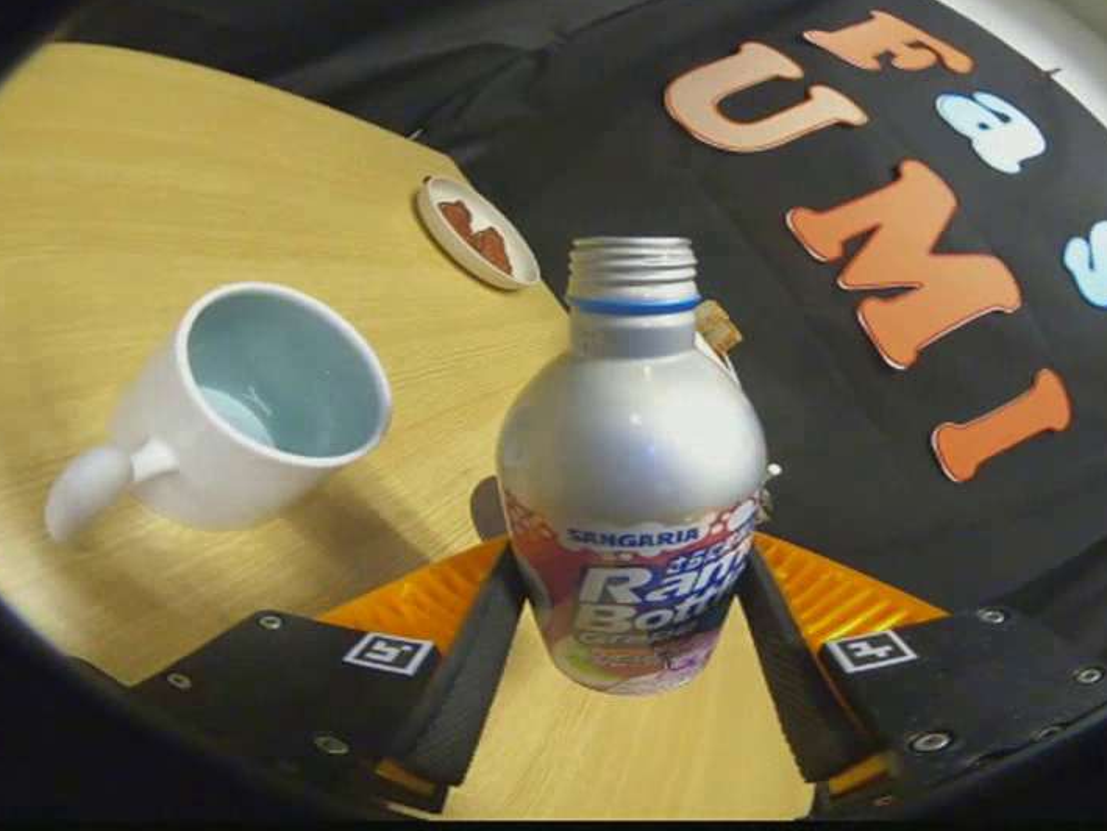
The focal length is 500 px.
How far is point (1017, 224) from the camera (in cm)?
67.6
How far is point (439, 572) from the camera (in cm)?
11.9
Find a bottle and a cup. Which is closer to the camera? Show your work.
Bottle: at (628, 458), depth ≈ 9.9 cm
Cup: at (253, 411), depth ≈ 18.0 cm
Depths: 9.9 < 18.0
Closer to the camera: bottle
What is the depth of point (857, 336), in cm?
74.8
